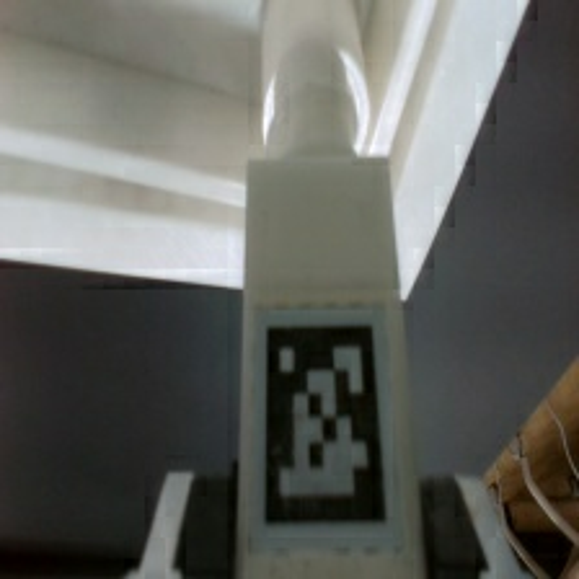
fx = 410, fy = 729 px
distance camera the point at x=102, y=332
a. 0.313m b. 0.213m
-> b
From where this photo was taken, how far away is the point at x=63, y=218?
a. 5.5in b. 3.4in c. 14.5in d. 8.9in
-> a
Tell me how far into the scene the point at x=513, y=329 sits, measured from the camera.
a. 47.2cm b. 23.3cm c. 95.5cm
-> b
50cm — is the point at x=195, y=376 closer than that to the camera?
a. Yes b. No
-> a
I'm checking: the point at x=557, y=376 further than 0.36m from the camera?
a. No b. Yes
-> a
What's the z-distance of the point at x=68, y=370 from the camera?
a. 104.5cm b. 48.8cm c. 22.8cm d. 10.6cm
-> c
